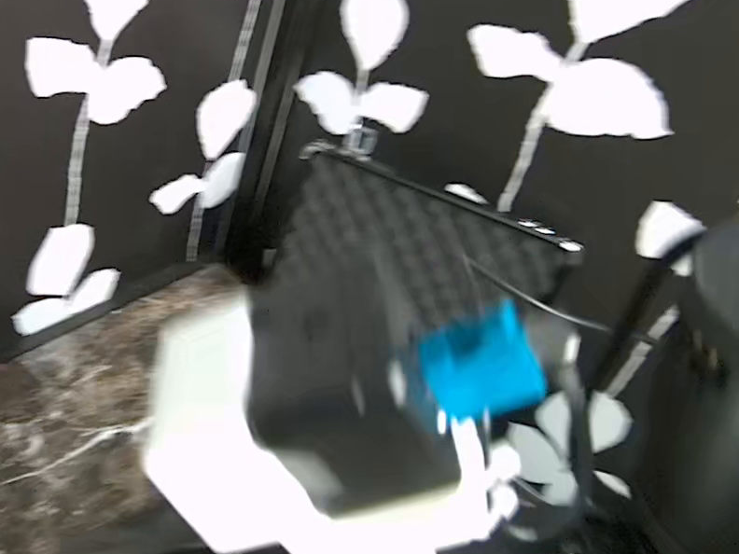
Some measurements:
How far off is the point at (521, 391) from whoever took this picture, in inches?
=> 4.5 inches
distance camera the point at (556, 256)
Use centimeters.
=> 71.0 centimeters
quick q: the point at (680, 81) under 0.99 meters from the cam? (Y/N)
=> Y
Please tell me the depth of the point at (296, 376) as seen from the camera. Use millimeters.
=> 94 millimeters
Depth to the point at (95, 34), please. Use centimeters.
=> 54.6 centimeters
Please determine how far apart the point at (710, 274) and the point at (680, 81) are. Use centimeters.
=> 56.3 centimeters
